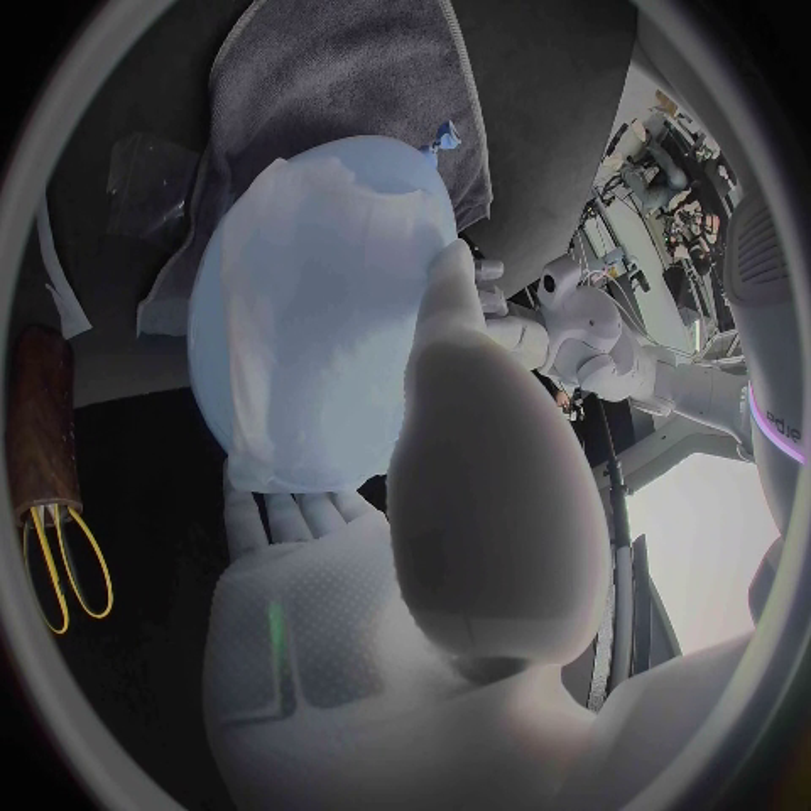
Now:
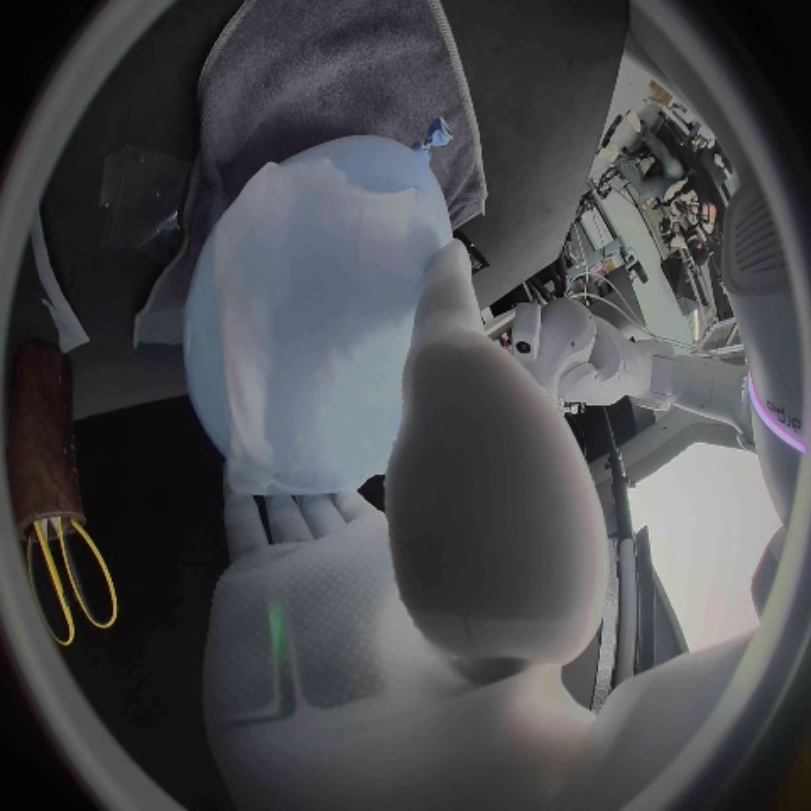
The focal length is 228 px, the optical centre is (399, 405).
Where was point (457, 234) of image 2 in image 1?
[461, 235]
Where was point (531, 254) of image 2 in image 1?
[534, 259]
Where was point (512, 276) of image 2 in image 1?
[515, 280]
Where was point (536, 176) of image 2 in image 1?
[541, 182]
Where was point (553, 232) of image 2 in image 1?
[557, 238]
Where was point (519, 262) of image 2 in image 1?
[522, 267]
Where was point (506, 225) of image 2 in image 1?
[510, 229]
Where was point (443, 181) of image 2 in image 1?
[450, 183]
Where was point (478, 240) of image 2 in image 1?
[483, 243]
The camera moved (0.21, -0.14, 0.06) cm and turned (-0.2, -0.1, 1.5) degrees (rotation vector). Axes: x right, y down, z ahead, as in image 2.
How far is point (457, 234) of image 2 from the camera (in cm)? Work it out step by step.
In image 1: (461, 235)
Lens distortion: too large to triangulate
Depth ≈ 27.7 cm
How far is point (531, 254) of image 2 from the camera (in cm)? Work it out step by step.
In image 1: (534, 259)
Lens distortion: too large to triangulate
Depth ≈ 42.2 cm
